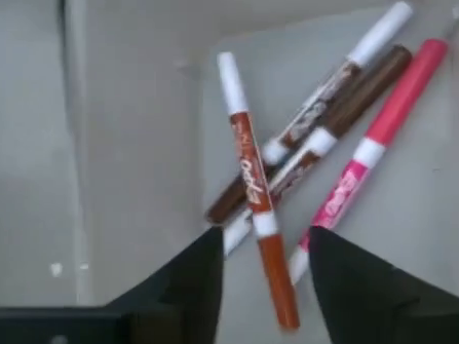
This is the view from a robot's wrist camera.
Compute the distance from the fingertips to the white cap at [230, 78]. Use a full sentence.

From the fingertips, the distance to the white cap at [230, 78] comes to 9.6 centimeters.

How far must the end effector move forward until its tips are level with the white bin at [52, 234]? Use a full sentence.

In the gripper's forward direction, the gap from the tips to the white bin at [52, 234] measures 11.8 centimeters.

am i left of the white bin at [52, 234]

No

